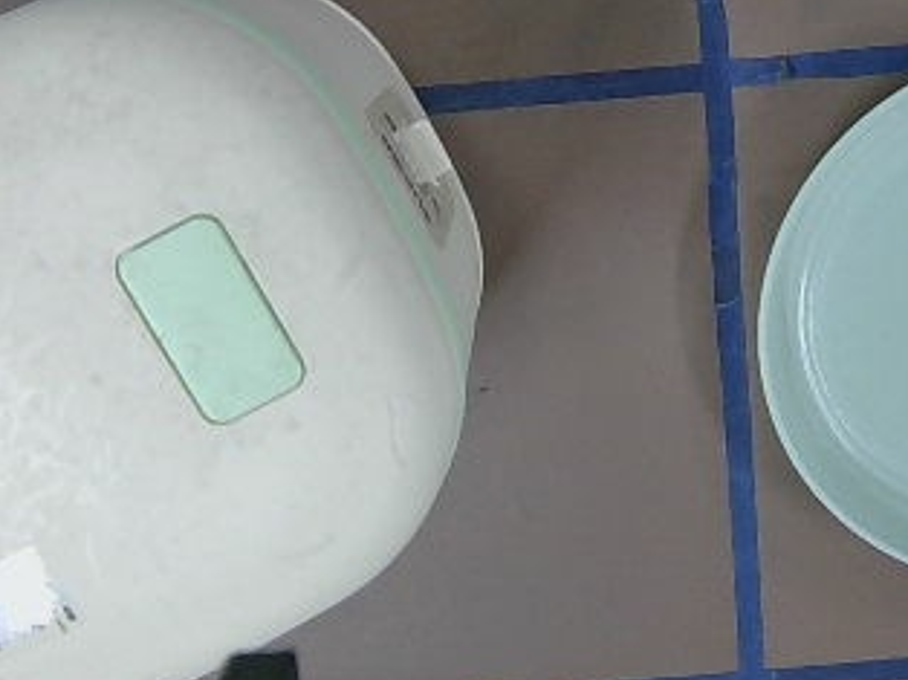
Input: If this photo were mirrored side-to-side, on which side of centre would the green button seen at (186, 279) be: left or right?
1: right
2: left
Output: 1: right
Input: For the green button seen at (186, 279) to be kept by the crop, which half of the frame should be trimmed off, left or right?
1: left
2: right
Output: 2: right
